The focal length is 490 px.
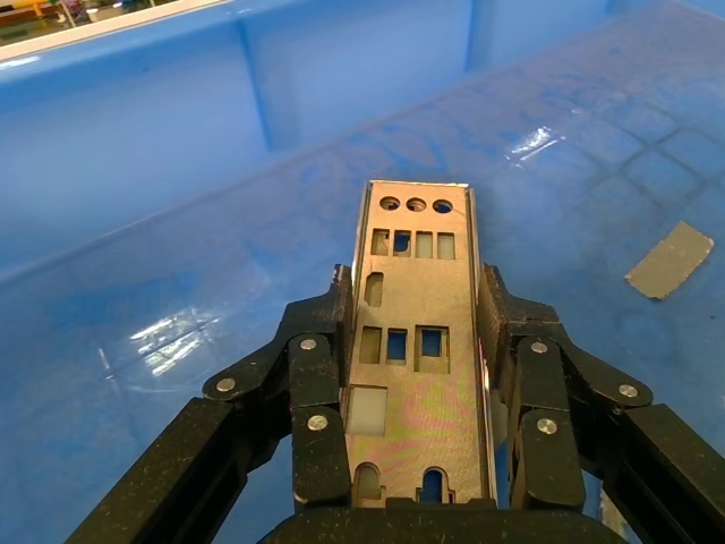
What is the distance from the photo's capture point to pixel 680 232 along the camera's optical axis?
8.62 inches

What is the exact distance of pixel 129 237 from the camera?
0.781 ft

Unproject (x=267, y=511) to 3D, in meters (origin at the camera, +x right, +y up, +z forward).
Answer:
(-0.030, -0.077, 0.158)

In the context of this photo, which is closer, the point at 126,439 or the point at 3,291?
the point at 126,439

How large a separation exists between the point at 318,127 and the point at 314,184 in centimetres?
3.3

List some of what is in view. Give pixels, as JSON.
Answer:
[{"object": "strip", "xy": [417, 226]}]

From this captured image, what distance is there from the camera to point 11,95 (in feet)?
0.622

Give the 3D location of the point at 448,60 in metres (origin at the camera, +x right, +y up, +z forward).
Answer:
(0.049, 0.120, 0.279)

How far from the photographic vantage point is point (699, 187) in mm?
236

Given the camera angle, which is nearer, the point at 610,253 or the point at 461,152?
the point at 610,253

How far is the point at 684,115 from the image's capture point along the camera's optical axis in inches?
10.71

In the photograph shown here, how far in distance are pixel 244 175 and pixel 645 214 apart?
19.9 centimetres

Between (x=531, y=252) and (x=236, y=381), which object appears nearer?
(x=236, y=381)

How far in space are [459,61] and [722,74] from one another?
169 mm

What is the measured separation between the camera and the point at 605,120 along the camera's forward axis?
27.3cm

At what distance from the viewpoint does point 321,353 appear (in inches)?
4.57

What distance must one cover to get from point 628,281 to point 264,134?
18.3cm

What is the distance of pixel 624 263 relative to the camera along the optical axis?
0.210m
